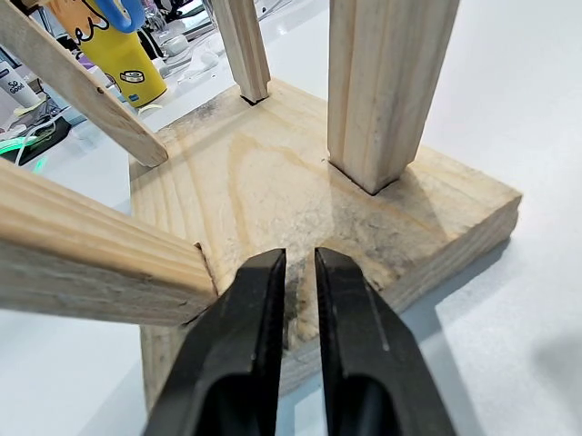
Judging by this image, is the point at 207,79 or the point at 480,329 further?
the point at 207,79

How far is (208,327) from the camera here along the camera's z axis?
62mm

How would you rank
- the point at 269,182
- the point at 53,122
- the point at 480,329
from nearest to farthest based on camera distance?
1. the point at 480,329
2. the point at 269,182
3. the point at 53,122

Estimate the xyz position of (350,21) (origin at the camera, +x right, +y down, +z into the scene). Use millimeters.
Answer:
(17, -69, 88)

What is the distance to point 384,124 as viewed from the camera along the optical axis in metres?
0.10

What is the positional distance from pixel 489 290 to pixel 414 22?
95 millimetres

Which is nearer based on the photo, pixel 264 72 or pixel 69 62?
pixel 69 62

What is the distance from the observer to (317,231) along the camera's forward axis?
0.12m

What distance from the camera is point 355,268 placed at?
7.8 cm

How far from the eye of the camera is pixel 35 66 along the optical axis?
0.500 feet

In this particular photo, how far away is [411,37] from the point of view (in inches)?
3.20

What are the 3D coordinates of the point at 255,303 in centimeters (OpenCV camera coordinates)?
(-1.0, 1.6, 6.6)

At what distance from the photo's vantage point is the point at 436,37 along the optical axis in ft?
0.28

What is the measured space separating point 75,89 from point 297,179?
149 mm

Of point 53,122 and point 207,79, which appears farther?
point 53,122

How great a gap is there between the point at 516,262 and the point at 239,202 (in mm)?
125

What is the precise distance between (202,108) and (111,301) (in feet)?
0.71

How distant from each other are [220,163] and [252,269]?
117 mm

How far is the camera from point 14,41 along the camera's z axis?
142 millimetres

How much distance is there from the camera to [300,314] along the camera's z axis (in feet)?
0.31

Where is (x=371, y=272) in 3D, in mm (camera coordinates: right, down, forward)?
(26, 13, 97)

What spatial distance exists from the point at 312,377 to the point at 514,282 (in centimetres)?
8.4

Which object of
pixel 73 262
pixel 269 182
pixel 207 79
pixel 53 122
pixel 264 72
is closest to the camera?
pixel 73 262
